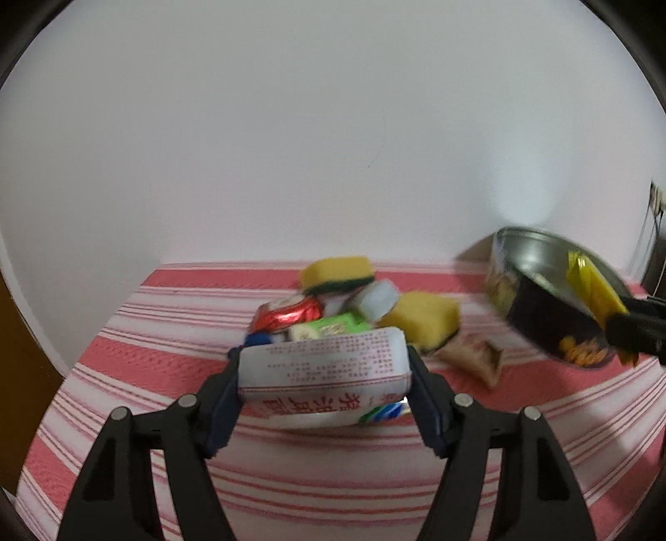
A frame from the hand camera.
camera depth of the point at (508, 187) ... 11.6 in
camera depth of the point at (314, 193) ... 12.3 in
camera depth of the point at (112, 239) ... 13.0 in
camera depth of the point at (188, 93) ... 8.8 in
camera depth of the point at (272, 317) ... 9.0 in
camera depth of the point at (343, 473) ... 5.3 in
